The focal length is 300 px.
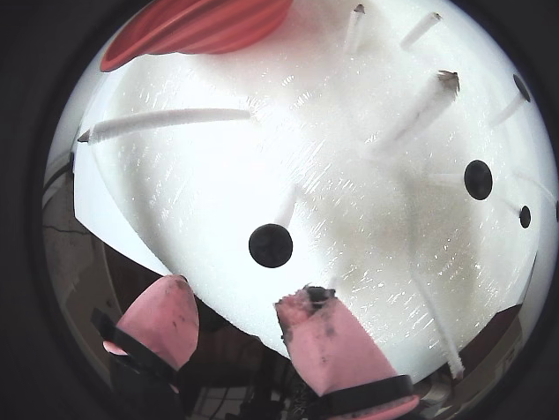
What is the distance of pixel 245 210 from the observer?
142 millimetres

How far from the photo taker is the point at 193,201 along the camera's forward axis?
0.14 meters

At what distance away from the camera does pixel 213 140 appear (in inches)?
5.71

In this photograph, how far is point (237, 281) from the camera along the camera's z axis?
13.7cm

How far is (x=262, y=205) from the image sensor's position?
5.70 inches

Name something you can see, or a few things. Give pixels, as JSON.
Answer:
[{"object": "upright white stick", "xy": [286, 205]}]

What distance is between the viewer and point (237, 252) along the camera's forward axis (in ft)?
0.46
